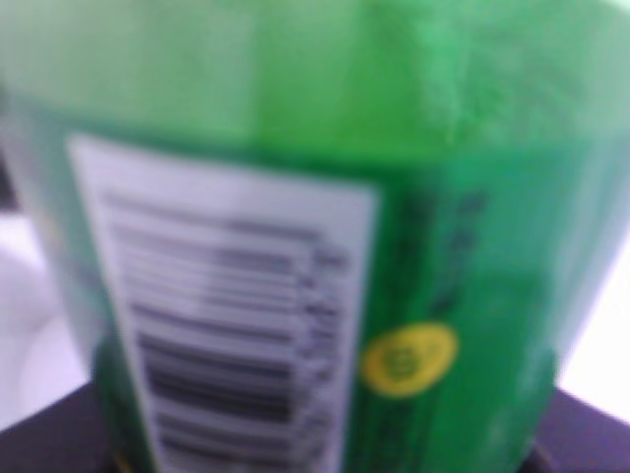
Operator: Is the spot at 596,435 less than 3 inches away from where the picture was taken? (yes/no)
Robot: Yes
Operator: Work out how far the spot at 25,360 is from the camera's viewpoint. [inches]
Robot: ~8.4 inches
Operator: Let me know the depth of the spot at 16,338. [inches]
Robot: ~8.5 inches
